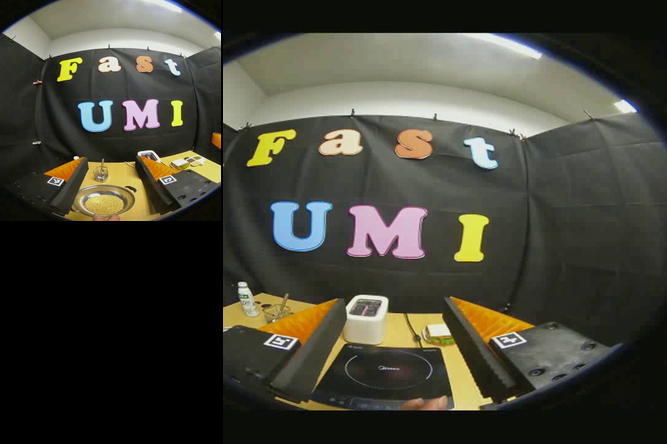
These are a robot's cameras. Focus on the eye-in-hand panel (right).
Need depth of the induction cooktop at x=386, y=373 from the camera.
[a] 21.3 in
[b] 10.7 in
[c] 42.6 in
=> b
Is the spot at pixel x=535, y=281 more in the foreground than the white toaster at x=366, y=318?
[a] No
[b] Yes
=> a
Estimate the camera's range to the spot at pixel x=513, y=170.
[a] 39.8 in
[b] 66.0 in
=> a
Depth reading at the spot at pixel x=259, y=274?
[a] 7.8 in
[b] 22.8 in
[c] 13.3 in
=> b
